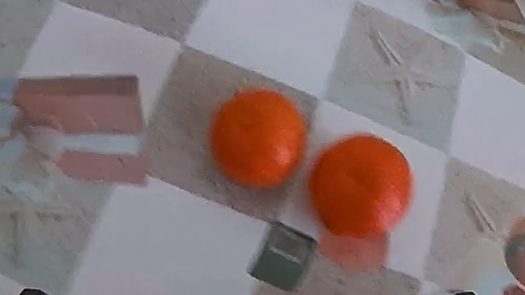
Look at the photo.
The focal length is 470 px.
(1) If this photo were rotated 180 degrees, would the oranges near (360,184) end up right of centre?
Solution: No.
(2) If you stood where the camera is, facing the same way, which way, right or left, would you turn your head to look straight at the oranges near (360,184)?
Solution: Right.
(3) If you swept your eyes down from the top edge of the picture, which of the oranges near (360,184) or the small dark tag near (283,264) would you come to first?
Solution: The oranges.
